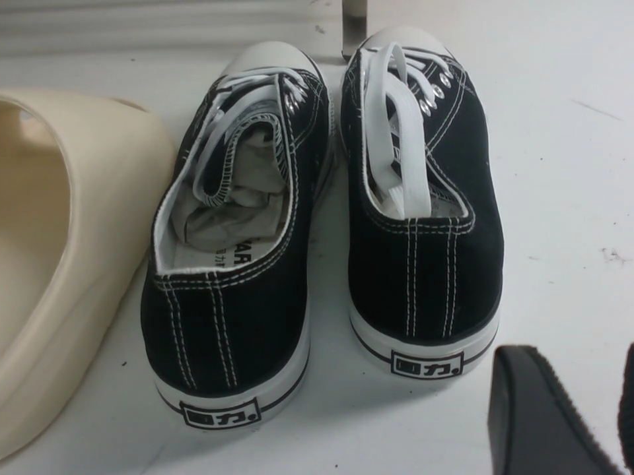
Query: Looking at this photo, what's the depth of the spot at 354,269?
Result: 0.256 meters.
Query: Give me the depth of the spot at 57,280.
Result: 0.249 meters.
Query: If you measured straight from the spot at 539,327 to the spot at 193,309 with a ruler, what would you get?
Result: 0.164 meters.
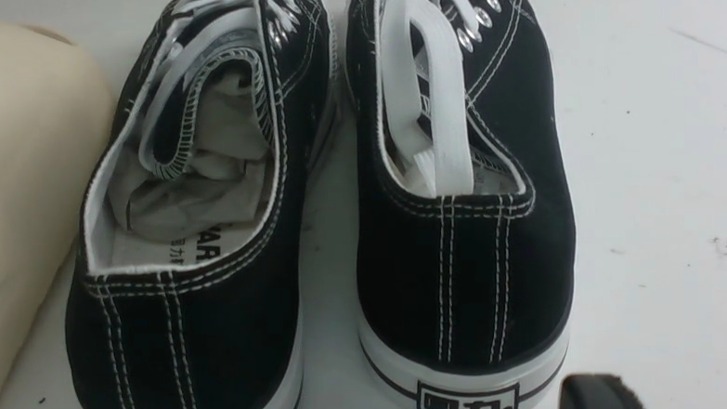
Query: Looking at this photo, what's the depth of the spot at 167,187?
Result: 0.273 meters.
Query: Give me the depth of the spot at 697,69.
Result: 0.401 meters.
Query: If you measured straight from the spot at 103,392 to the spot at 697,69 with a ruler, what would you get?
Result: 0.310 meters.
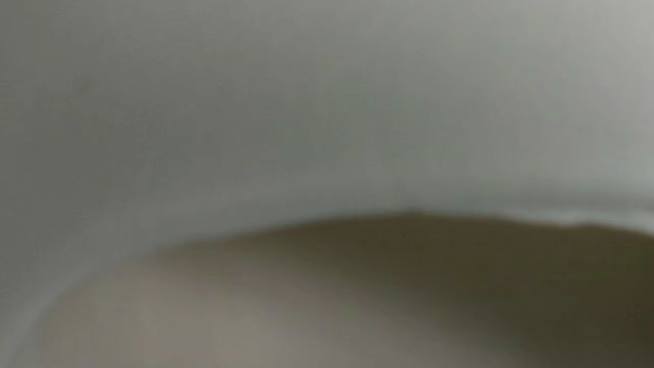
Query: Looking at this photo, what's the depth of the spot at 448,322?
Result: 0.146 meters.
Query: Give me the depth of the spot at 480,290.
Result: 0.145 meters.
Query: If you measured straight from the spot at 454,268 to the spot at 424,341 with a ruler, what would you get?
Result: 0.013 meters.
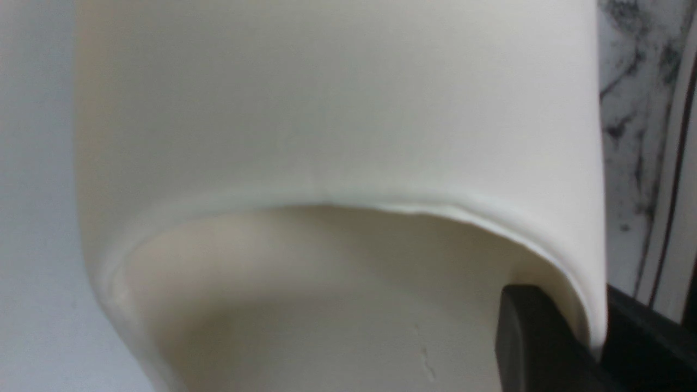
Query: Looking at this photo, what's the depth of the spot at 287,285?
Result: 0.142 meters.
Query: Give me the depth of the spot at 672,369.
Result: 0.077 meters.
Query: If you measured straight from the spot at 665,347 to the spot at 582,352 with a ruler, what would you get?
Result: 0.012 meters.
